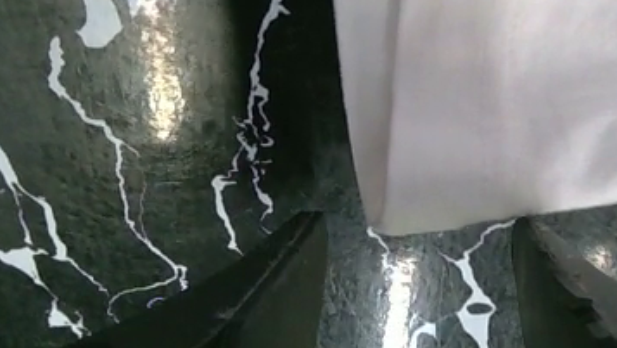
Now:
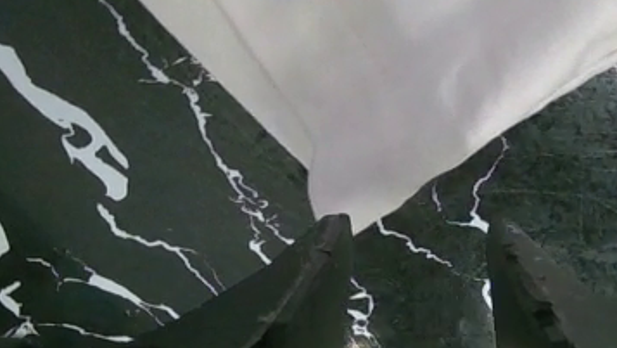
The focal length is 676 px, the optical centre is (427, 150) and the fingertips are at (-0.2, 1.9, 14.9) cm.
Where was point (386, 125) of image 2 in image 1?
[506, 136]
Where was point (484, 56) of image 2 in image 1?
out of view
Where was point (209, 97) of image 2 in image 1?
out of view
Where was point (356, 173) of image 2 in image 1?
[455, 173]
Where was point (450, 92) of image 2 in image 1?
[589, 139]
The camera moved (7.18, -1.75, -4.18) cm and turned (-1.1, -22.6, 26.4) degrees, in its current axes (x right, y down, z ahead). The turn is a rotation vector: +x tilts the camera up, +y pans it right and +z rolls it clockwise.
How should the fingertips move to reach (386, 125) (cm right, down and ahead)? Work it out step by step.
In image 1: (506, 136)
Lens distortion: small
Corrected for the turn = (506, 136) rotated by (1.1, 22.6, -26.4) degrees = (774, 16)
Disparity in x = 774 - 386 = 388 px
Pixels from centre = 774 - 427 = 347 px
Depth = (focal length * move right - pixels from centre * move ahead) / disparity = (676 * 7.18 - 347 * (-4.18)) / 388 = (4853.68 - (-1450.46)) / 388 = 6304.14 / 388 = 16.2 cm
Right of the camera = (x - centre x) * depth / focal length = (386 - 427) * 16.2 / 676 = -1.0 cm
Down from the camera = (y - centre y) * depth / focal length = (125 - 150) * 16.2 / 676 = -0.6 cm
From the fingertips = (right, down, depth) - fingertips = (-1.0, -0.6, 16.2) - (-0.2, 1.9, 14.9) = (-0.8, -2.5, 1.3) cm
Would the fingertips close on that exact spot? no
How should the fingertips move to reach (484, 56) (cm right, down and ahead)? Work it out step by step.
In image 1: out of view, so can't triangulate
Estimated depth: about 15.8 cm
Right of the camera = (x - centre x) * depth / focal length = (484 - 427) * 15.8 / 676 = 1.3 cm
Down from the camera = (y - centre y) * depth / focal length = (56 - 150) * 15.8 / 676 = -2.2 cm
From the fingertips = (right, down, depth) - fingertips = (1.3, -2.2, 15.8) - (-0.2, 1.9, 14.9) = (1.5, -4.1, 0.9) cm
Would the fingertips close on that exact spot? no
